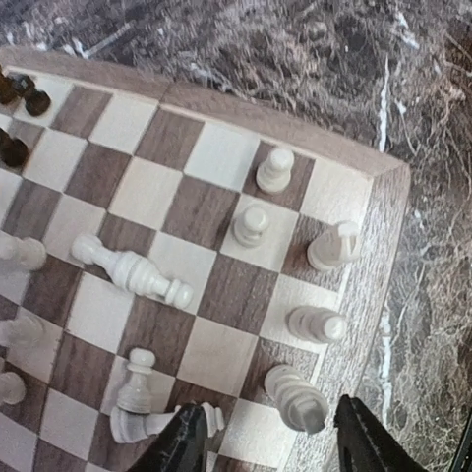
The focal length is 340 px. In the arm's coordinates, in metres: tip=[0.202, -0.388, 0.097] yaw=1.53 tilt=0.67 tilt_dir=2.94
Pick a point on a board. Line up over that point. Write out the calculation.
Board: at (352, 188)
Spot straight below the gripper: (257, 384)
Error right in the picture ≈ 0.049 m
Error up in the picture ≈ 0.095 m
Picture right, in the arm's axes = (cos(yaw), sin(yaw)) = (cos(1.53), sin(1.53)) = (0.041, 0.999)
Picture up, in the arm's axes = (-sin(yaw), cos(yaw)) = (-0.999, 0.041)
Move = error right * picture right + error up * picture up = 0.049 * (0.041, 0.999) + 0.095 * (-0.999, 0.041) = (-0.093, 0.053) m
New position = tip + move = (0.202, -0.388) + (-0.093, 0.053) = (0.109, -0.335) m
Distance to move = sqrt((-0.093)^2 + 0.053^2) = 0.107 m
Already lined up (within 0.02 m)? 0.107 >= 0.02, so no
